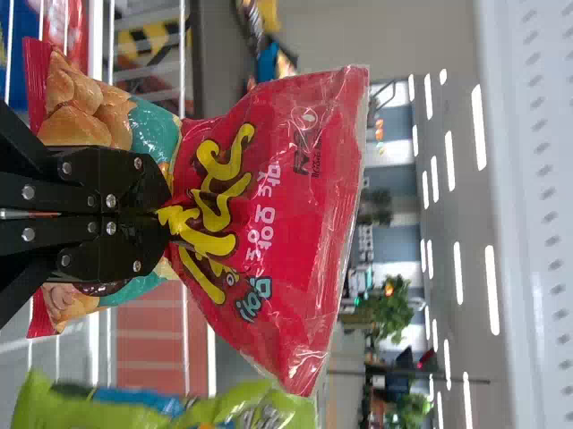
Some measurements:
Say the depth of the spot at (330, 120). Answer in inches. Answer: 6.6
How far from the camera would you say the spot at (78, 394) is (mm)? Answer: 262
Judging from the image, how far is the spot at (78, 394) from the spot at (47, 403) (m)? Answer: 0.019
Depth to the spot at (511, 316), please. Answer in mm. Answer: 238
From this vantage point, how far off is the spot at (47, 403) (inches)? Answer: 9.9
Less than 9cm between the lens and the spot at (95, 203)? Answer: No.
